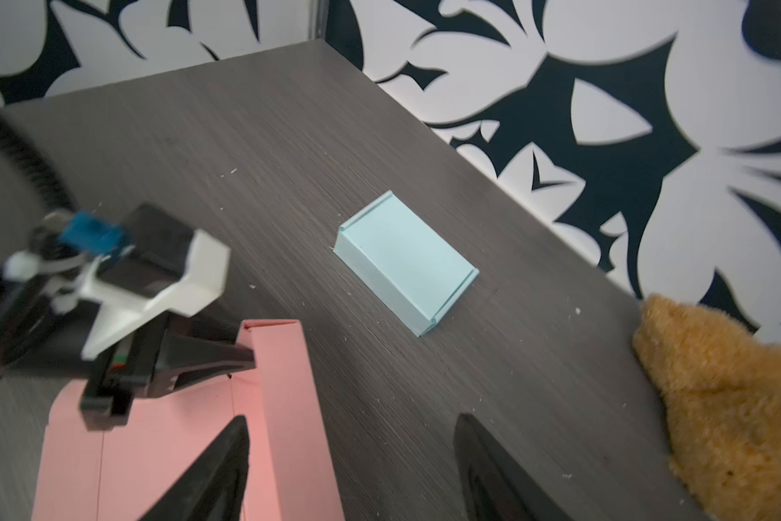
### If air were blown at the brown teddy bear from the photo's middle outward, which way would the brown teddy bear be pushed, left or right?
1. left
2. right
2. right

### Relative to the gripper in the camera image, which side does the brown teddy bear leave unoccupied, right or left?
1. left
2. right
1. left

